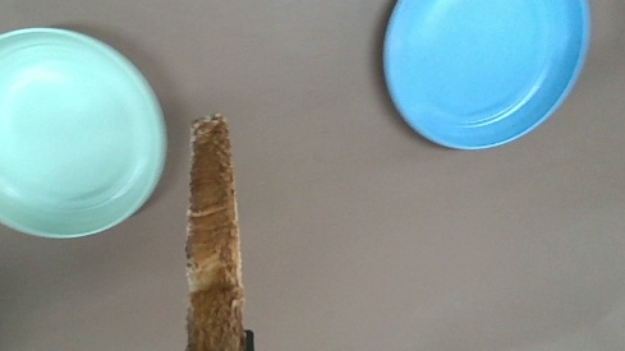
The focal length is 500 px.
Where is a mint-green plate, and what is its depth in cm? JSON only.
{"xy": [53, 125], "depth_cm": 46.7}
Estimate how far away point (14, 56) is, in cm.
43.6
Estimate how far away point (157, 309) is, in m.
0.55
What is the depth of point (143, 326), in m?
0.55
